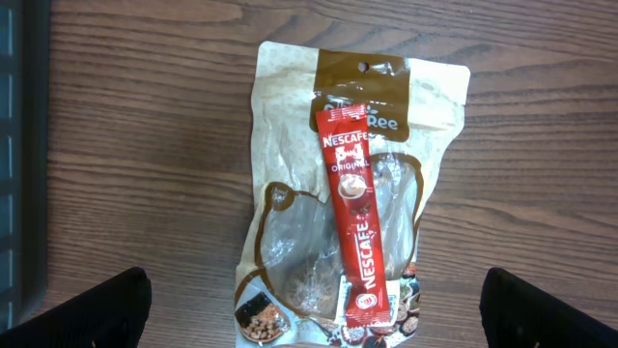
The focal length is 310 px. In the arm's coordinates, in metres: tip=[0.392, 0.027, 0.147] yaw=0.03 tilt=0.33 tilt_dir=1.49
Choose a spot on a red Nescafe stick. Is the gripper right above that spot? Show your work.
Red Nescafe stick: at (342, 122)
Spot straight below the gripper: (302, 197)
Offset right in the image ≈ 0.026 m
Offset up in the image ≈ 0.053 m
Image right, in the arm's axes = (cos(yaw), sin(yaw)) = (cos(0.03), sin(0.03)) = (1.000, 0.030)
Image up, in the arm's axes = (-sin(yaw), cos(yaw)) = (-0.030, 1.000)
Move = offset right × image right + offset up × image up = 0.026 × (1.000, 0.030) + 0.053 × (-0.030, 1.000) = (0.024, 0.054) m
Target = tip + move = (0.392, 0.027) + (0.024, 0.054) = (0.416, 0.081) m
Distance to move = √(0.024² + 0.054²) = 0.059 m
Lined up (within 0.02 m)? 0.059 ≥ 0.02, so no
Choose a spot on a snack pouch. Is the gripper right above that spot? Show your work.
Snack pouch: at (293, 299)
Spot straight below the gripper: (302, 197)
Offset right in the image ≈ -0.007 m
Offset up in the image ≈ -0.074 m
Image right, in the arm's axes = (cos(yaw), sin(yaw)) = (cos(0.03), sin(0.03)) = (1.000, 0.030)
Image up, in the arm's axes = (-sin(yaw), cos(yaw)) = (-0.030, 1.000)
Move = offset right × image right + offset up × image up = -0.007 × (1.000, 0.030) + (-0.074) × (-0.030, 1.000) = (-0.005, -0.074) m
Target = tip + move = (0.392, 0.027) + (-0.005, -0.074) = (0.387, -0.047) m
Distance to move = √((-0.005)² + (-0.074)²) = 0.074 m
Lined up (within 0.02 m)? 0.074 ≥ 0.02, so no
